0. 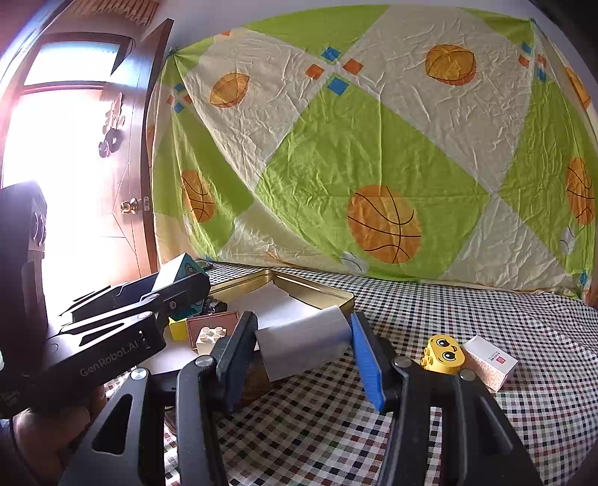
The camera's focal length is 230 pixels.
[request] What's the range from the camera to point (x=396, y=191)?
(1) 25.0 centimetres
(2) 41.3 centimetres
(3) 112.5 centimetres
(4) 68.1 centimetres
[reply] (2) 41.3 centimetres
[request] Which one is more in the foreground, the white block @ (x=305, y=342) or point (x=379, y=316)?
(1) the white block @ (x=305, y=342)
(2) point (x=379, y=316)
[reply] (1) the white block @ (x=305, y=342)
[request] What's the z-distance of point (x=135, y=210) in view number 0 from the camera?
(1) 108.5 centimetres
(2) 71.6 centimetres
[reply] (2) 71.6 centimetres
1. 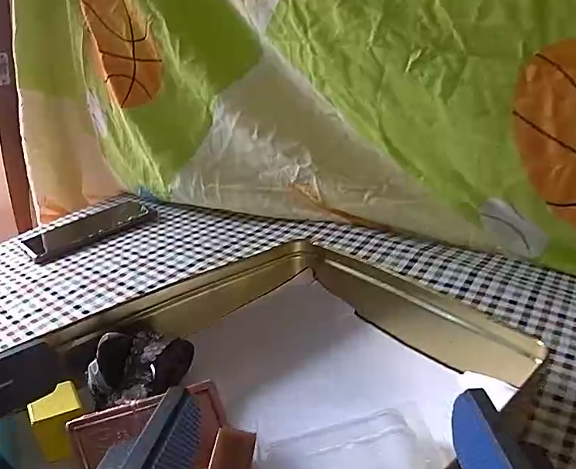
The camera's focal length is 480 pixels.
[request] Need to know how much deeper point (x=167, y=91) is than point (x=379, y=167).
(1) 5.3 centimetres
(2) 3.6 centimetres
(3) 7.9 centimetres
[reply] (3) 7.9 centimetres
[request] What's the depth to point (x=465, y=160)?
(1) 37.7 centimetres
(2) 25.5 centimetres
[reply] (1) 37.7 centimetres
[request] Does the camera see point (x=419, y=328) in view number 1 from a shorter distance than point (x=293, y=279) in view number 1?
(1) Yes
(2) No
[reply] (1) Yes
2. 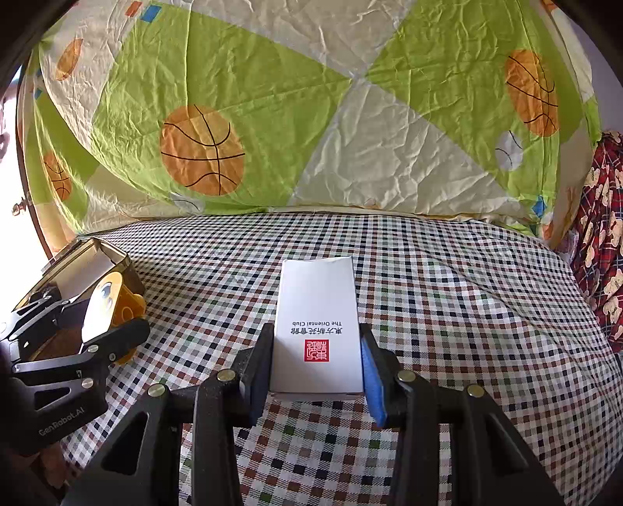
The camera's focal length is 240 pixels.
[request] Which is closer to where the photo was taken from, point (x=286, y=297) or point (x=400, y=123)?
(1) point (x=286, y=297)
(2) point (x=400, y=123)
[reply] (1) point (x=286, y=297)
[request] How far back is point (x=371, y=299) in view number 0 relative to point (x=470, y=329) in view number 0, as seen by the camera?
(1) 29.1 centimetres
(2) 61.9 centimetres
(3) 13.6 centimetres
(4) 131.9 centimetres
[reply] (3) 13.6 centimetres
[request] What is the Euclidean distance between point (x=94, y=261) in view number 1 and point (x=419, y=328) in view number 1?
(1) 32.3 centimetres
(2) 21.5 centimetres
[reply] (1) 32.3 centimetres
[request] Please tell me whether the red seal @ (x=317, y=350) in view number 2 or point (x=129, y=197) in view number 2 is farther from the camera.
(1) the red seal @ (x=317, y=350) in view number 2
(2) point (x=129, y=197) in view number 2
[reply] (2) point (x=129, y=197) in view number 2
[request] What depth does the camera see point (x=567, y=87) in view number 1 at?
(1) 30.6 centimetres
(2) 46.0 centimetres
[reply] (1) 30.6 centimetres
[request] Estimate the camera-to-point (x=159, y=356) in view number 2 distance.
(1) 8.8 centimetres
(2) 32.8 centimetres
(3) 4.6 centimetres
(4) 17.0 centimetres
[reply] (4) 17.0 centimetres
